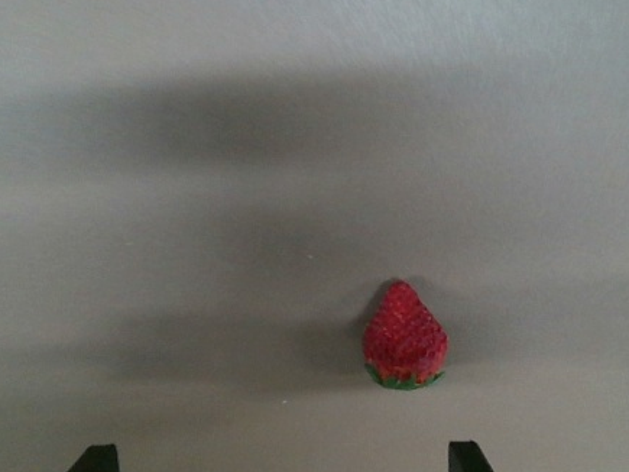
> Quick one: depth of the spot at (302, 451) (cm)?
Approximately 24.6 cm
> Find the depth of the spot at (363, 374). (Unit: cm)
Approximately 23.3 cm
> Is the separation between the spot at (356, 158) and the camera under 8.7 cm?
No
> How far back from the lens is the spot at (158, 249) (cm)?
Approximately 22.1 cm
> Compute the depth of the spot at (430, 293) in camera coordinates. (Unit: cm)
Approximately 21.9 cm
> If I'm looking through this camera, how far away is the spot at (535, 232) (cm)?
Approximately 20.8 cm
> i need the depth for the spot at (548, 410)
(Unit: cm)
Approximately 23.1 cm
